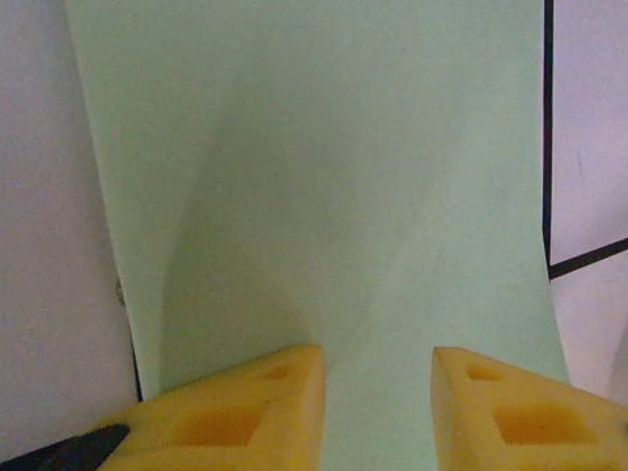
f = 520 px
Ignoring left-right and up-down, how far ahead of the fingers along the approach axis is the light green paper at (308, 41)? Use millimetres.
That'd be 20 millimetres.
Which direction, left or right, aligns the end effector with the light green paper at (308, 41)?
Left.
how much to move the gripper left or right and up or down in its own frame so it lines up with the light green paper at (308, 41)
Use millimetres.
It's 12 millimetres to the left and 55 millimetres up.
